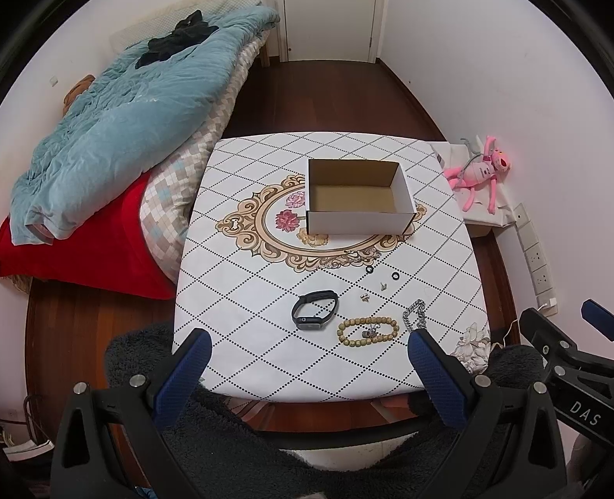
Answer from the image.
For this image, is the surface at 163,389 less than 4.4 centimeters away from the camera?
No

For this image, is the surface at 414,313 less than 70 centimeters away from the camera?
Yes

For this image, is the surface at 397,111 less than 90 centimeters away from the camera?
No

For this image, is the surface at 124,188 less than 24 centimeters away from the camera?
No

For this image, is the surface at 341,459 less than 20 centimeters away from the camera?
No

